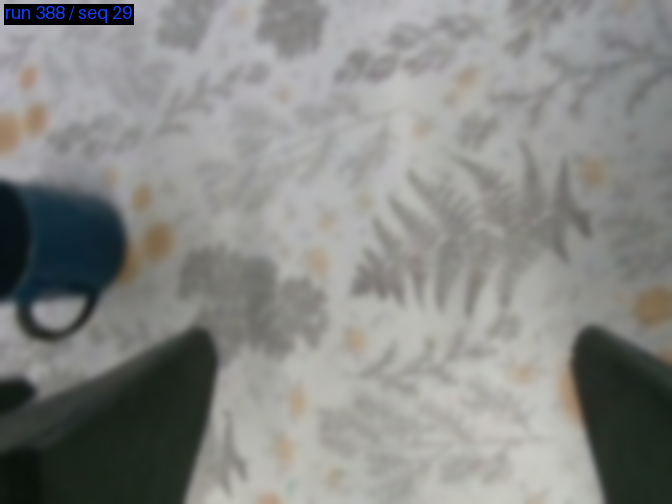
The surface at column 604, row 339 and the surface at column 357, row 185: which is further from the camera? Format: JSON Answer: {"result": "surface at column 357, row 185"}
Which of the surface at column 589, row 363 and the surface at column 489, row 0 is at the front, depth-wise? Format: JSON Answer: {"result": "surface at column 589, row 363"}
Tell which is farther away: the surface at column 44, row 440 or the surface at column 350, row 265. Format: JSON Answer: {"result": "surface at column 350, row 265"}
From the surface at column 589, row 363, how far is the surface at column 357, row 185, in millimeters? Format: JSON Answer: {"result_mm": 292}
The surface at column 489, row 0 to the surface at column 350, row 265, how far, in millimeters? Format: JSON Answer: {"result_mm": 185}
